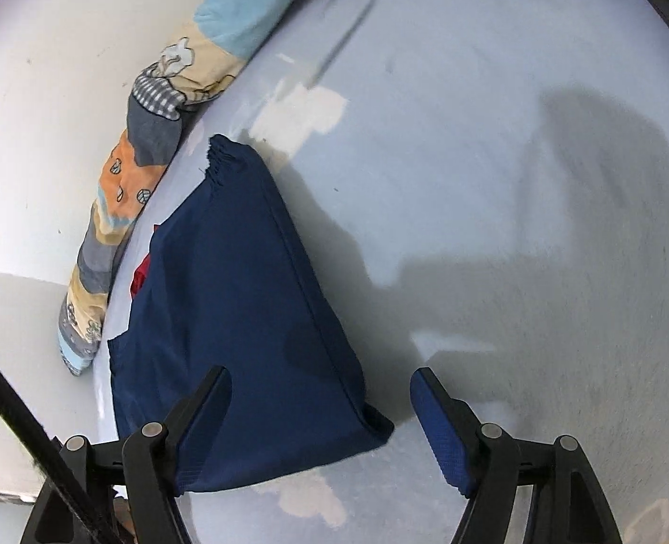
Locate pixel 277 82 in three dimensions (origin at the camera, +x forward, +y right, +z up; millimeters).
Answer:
(282, -62, 220)

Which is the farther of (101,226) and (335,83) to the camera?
(101,226)

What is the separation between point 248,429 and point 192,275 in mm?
160

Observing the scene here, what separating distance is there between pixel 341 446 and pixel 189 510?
0.287 metres

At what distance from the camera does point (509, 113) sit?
11.9 centimetres

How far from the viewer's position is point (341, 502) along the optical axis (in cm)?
13.1

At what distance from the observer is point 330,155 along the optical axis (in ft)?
0.644

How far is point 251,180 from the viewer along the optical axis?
218 mm

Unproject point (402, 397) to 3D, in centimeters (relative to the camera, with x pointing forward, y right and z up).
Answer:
(12.7, 3.3, -5.9)

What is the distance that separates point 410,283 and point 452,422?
7.5 centimetres

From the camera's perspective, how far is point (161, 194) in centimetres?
50.0

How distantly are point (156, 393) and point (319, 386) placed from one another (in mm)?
245

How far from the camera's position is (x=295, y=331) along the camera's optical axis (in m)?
0.159

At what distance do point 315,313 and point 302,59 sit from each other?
285 millimetres

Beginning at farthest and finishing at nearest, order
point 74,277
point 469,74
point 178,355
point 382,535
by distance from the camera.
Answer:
point 74,277 → point 178,355 → point 469,74 → point 382,535

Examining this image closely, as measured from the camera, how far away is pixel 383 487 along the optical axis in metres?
0.121

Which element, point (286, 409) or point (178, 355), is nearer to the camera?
point (286, 409)

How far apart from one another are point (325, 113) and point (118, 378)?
0.562 metres

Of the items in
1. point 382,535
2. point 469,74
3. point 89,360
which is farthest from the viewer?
point 89,360

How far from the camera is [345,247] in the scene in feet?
0.556

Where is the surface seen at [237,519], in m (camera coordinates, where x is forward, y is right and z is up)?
(0.178, -0.084, -0.217)

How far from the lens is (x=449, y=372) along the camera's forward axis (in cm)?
11.7

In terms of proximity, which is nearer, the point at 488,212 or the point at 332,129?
the point at 488,212
